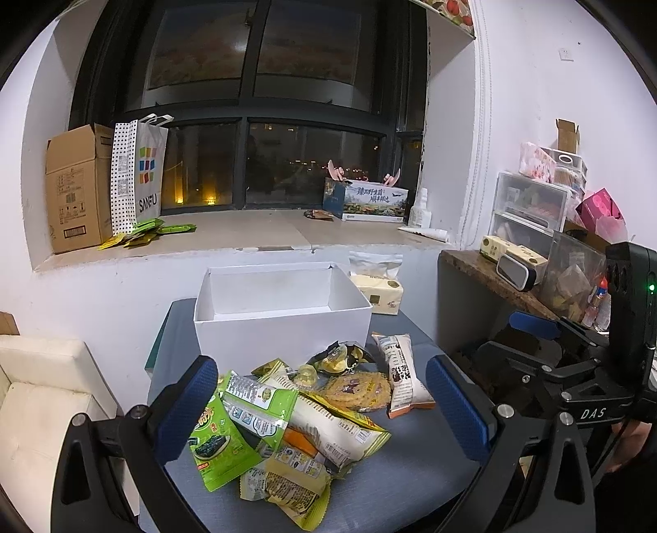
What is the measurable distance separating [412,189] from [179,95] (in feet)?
3.830

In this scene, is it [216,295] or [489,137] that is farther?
[489,137]

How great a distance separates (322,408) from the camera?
27.0 cm

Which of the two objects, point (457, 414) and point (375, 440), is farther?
point (375, 440)

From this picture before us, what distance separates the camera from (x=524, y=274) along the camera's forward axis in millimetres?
524

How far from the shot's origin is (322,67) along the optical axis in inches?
35.47

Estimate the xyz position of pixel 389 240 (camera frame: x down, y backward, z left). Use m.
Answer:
(-0.138, -0.774, -0.208)

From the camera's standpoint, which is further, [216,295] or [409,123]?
[409,123]

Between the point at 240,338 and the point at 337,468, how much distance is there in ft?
0.750

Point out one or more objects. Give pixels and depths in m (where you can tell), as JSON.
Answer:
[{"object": "empty white box", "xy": [283, 312]}, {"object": "grey-blue table", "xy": [411, 472], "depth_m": 0.253}, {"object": "cluttered shelf", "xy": [534, 263], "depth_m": 0.548}]

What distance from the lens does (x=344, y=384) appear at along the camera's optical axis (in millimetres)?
357

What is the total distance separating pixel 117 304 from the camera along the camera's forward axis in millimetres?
523

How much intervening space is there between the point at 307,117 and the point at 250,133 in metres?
0.257

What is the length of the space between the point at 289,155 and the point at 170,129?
564mm

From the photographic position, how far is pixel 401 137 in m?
1.051

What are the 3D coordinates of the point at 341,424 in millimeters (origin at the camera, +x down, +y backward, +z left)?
(159, -253, -20)

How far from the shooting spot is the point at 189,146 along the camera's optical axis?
859 mm

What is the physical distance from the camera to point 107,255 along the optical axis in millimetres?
494
